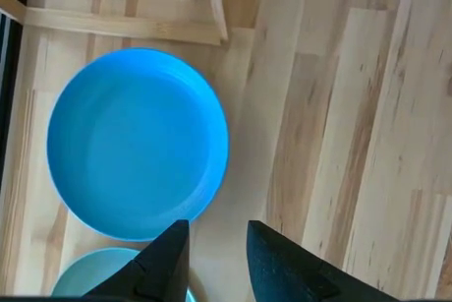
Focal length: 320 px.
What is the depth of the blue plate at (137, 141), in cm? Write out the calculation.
Real size ≈ 19.7 cm
Opposite edges: (54, 182), (219, 103)
Size in pixels = √((219 - 54)² + (182 - 103)²) = 183 px
Depth = focal length × real size / size in pixels = 320 × 19.7 / 183 = 34.4 cm
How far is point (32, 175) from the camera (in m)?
0.39
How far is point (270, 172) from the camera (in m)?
0.33
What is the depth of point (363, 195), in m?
0.32
